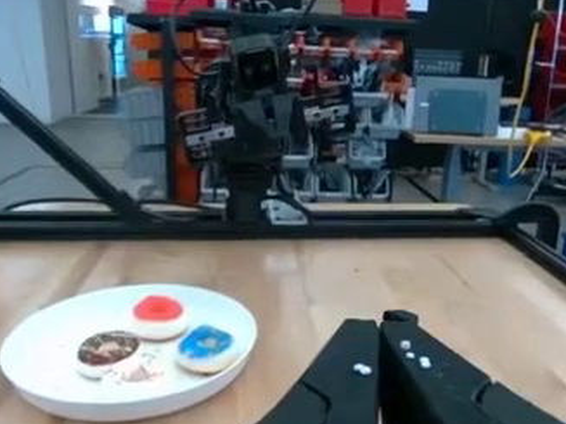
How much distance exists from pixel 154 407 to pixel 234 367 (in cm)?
6.8

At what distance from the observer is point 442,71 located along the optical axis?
344.1cm

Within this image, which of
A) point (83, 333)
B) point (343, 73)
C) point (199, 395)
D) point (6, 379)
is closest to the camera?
point (199, 395)

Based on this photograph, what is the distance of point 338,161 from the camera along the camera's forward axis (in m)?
2.23

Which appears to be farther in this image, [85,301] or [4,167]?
[4,167]

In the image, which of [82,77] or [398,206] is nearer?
[398,206]

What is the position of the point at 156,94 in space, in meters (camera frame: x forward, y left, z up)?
(2.489, 0.541, 0.507)

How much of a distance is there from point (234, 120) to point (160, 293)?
18.5 cm

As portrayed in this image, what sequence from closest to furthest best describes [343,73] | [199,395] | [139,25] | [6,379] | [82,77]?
[199,395]
[6,379]
[343,73]
[139,25]
[82,77]

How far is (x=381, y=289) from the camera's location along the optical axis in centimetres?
59.6

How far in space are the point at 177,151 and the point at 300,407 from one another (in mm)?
2441

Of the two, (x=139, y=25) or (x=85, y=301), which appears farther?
(x=139, y=25)

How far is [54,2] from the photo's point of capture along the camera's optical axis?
471.7 cm

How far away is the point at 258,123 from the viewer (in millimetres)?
559

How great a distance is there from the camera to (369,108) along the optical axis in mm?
2161

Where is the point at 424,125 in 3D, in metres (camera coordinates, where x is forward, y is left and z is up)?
(2.214, -0.569, 0.344)

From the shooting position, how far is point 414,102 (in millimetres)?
2201

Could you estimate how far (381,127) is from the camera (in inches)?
84.13

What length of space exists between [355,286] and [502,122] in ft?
6.85

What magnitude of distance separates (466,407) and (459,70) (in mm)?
3662

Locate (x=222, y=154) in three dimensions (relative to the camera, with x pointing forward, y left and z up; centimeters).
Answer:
(58.8, 6.1, 5.8)

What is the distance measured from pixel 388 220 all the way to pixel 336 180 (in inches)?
58.32

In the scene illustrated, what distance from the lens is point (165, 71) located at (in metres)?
2.38
